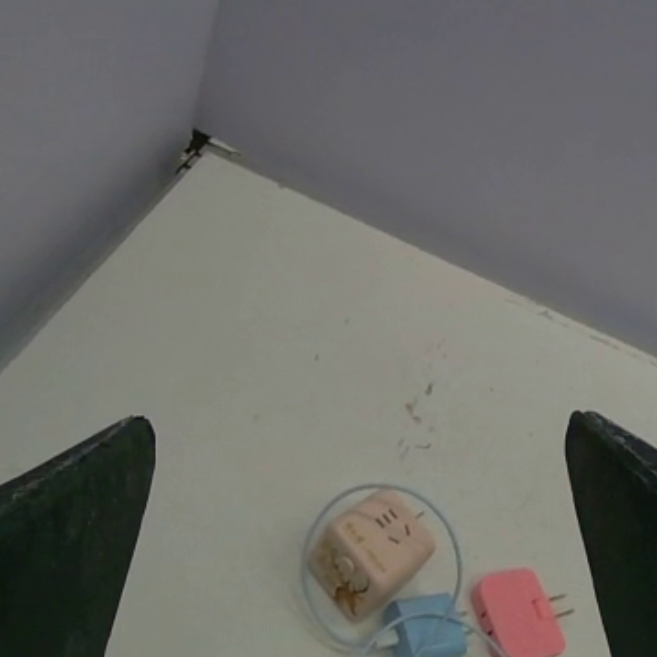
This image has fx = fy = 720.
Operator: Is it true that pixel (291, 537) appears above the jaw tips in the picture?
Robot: no
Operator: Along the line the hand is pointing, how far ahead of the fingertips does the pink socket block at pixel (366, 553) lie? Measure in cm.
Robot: 10.3 centimeters
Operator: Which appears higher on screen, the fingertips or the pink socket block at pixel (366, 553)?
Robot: the fingertips
